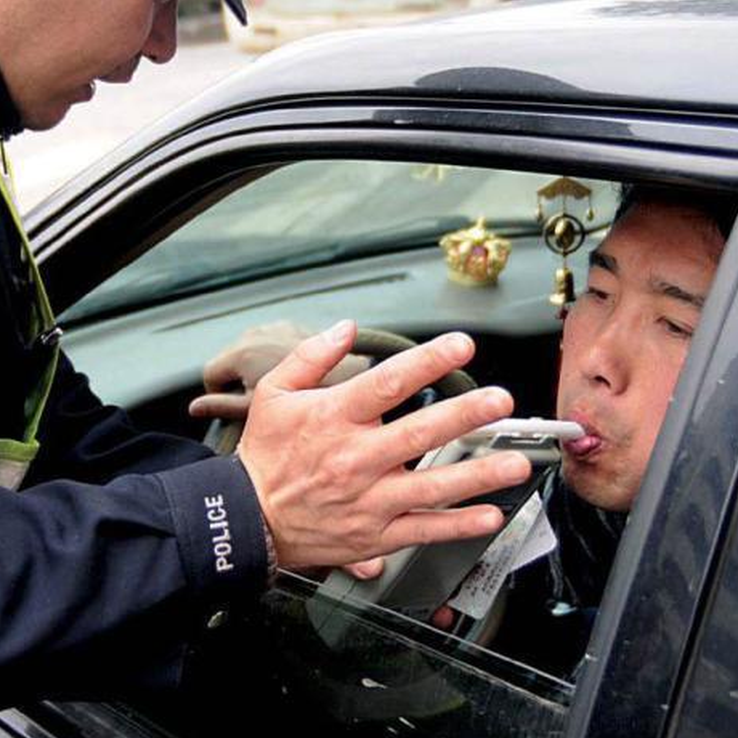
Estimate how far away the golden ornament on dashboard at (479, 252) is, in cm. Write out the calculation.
Opposite edges: (439, 247), (511, 247)
Physical span ≈ 14.5 cm
Span in pixels = 511 - 439 = 72 px
Focal length ≈ 1300 px
Depth = focal length × physical span / span in pixels = 1300 × 14.5 / 72 = 261.8 cm
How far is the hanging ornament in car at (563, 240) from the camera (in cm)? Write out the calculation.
Opposite edges: (548, 182), (564, 317)
Physical span ≈ 20.5 cm
Span in pixels = √((564 - 548)² + (317 - 182)²) = 136 px
Depth = focal length × physical span / span in pixels = 1300 × 20.5 / 136 = 196.0 cm
